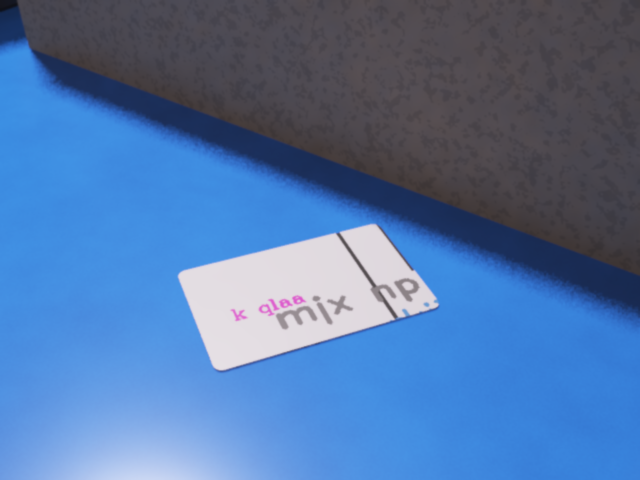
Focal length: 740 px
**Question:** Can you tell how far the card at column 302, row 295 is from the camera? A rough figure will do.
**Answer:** The depth is 27 centimeters.

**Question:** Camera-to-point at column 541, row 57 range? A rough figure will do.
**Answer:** Somewhere near 26 centimeters.

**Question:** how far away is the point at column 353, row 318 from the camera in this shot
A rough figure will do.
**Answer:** The depth is 27 centimeters.

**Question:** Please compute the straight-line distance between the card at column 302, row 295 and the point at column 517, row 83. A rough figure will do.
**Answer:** I get 11 centimeters.

